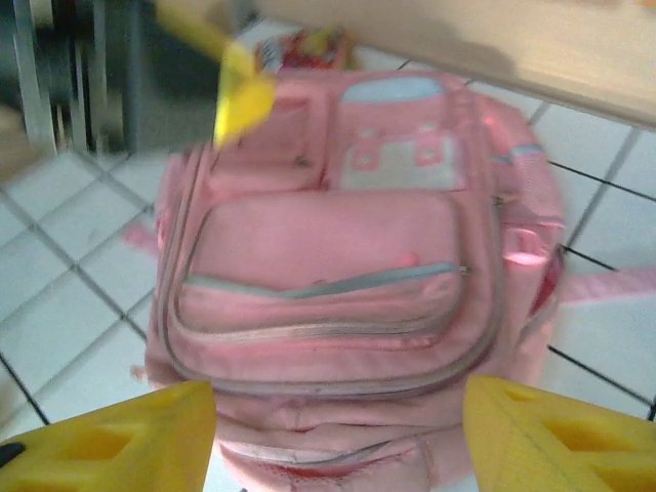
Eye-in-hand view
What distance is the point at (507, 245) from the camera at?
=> 13.1 inches
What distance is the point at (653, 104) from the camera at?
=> 17.8 inches
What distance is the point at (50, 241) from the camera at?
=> 18.3 inches
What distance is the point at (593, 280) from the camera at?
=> 13.8 inches
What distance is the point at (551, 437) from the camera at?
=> 2.5 inches
